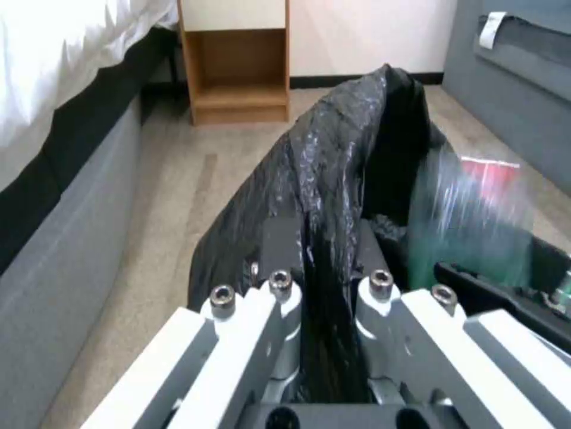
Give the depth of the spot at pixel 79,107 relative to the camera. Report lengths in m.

It's 0.561 meters away.

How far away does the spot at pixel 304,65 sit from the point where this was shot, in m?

1.420 meters.

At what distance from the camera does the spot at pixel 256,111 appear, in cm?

118.5 centimeters from the camera.

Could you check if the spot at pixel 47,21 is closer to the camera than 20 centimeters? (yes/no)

no

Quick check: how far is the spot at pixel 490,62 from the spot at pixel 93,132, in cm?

My estimate is 134.5 centimeters.

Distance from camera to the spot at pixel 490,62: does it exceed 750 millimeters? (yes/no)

yes

